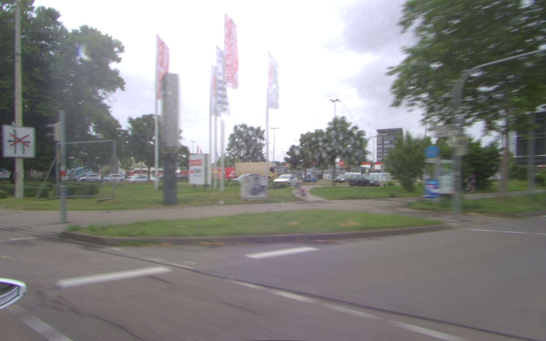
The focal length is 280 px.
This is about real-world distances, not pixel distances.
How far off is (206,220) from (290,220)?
255 cm

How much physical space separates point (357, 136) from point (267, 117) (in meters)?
10.3

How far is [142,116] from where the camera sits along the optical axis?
112 feet

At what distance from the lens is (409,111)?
16.8 metres

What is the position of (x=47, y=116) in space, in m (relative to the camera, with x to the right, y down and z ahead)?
(-24.54, -5.63, 30.59)

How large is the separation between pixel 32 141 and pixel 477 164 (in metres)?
34.3

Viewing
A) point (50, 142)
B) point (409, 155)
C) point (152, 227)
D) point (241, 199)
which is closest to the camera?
point (152, 227)

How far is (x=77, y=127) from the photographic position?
33841 millimetres

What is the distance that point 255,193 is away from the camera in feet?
48.2

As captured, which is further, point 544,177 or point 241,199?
point 544,177

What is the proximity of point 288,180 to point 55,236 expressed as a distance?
78.0 feet

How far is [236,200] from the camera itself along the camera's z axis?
46.7 ft

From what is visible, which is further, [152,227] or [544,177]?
[544,177]

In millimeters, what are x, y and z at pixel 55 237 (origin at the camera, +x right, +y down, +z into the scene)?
(-5353, 1581, 6857)

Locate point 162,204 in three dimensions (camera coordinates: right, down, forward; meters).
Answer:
(-5.21, 1.52, 13.10)

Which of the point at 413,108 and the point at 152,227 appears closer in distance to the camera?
the point at 152,227

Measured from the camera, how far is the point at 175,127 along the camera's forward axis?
439 inches

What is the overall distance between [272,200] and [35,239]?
32.9 ft

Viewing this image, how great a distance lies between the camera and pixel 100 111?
102 ft

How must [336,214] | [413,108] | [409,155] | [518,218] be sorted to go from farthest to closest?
1. [409,155]
2. [413,108]
3. [518,218]
4. [336,214]

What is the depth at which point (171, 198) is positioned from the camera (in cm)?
1324

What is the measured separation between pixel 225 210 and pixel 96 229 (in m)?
5.17

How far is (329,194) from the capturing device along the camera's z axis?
18.6 m
